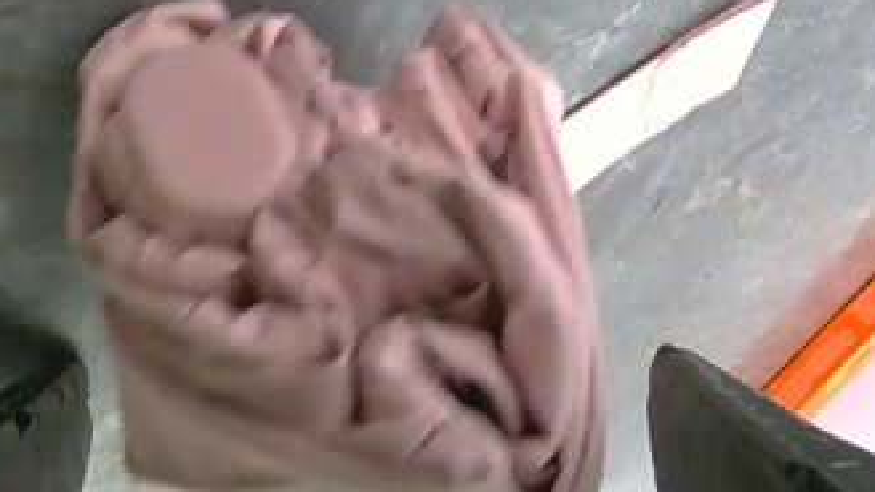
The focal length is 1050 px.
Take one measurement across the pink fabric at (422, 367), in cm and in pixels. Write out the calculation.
Real size ≈ 5.0 cm
Edge pixels: (122, 390), (596, 355)
Apparent size = sqrt((596 - 122)^2 + (390 - 355)^2) = 475 px
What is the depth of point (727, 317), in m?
0.435
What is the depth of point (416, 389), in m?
0.098
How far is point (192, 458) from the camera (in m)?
0.108
